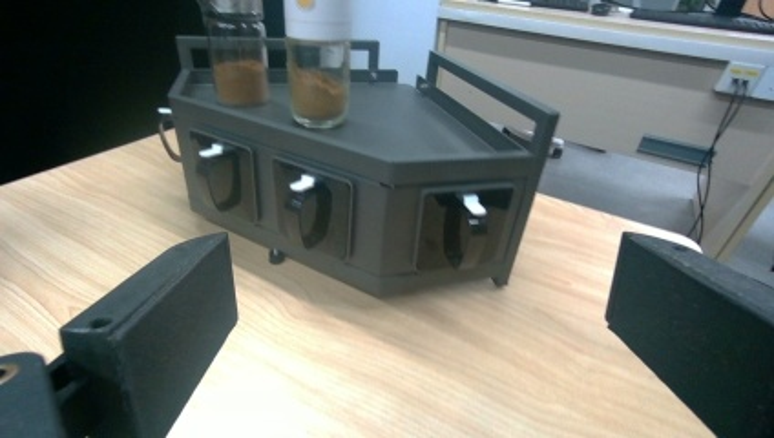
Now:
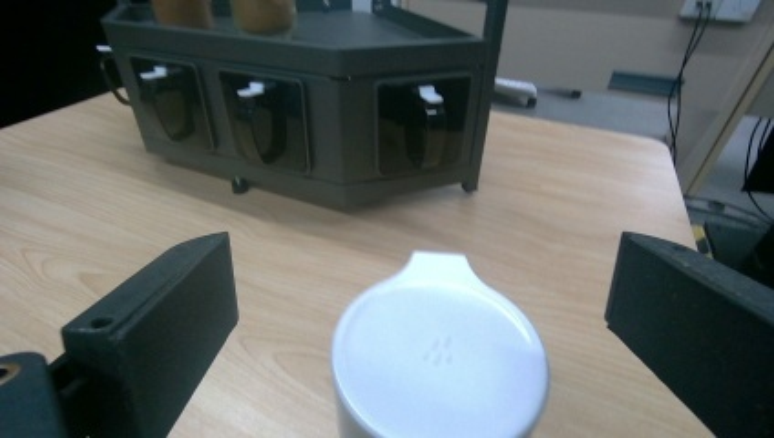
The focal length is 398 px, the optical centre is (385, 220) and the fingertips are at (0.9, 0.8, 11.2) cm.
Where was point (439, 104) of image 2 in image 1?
[481, 217]
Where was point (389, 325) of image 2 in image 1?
out of view
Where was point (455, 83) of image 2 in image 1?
[498, 193]
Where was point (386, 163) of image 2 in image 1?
[423, 261]
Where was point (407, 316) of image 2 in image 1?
out of view
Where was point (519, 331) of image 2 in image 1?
out of view
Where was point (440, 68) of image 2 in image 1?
[486, 179]
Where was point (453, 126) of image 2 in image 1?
[492, 231]
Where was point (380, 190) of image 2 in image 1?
[414, 282]
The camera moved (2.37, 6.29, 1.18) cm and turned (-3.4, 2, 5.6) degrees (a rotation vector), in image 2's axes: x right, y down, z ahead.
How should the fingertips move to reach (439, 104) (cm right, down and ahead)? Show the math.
In image 1: (481, 217)
Lens distortion: small
With the camera's turn undone = (481, 217) rotated by (3.4, -2, -5.6) degrees = (465, 185)
Parallax in y = 185 - 104 = 81 px
Pixels from centre = 185 - 220 = -35 px
Depth = (focal length * move down - pixels from centre * move ahead) / parallax = (398 * 6.29 - (-35) * 1.18) / 81 = (2503.42 - (-41.3)) / 81 = 2544.72 / 81 = 31.4 cm
Right of the camera = (x - centre x) * depth / focal length = (439 - 385) * 31.4 / 398 = 4.3 cm
Down from the camera = (y - centre y) * depth / focal length = (104 - 220) * 31.4 / 398 = -9.2 cm
From the fingertips = (right, down, depth) - fingertips = (4.3, -9.2, 31.4) - (0.9, 0.8, 11.2) = (3.4, -10.0, 20.2) cm
Would closing now pinch that exact spot? no
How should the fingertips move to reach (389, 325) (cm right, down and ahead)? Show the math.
In image 1: out of view, so can't triangulate
Depth ≈ 12.1 cm
Right of the camera = (x - centre x) * depth / focal length = (389 - 385) * 12.1 / 398 = 0.1 cm
Down from the camera = (y - centre y) * depth / focal length = (325 - 220) * 12.1 / 398 = 3.2 cm
From the fingertips = (right, down, depth) - fingertips = (0.1, 3.2, 12.1) - (0.9, 0.8, 11.2) = (-0.8, 2.4, 0.9) cm
Would closing now pinch that exact spot? no
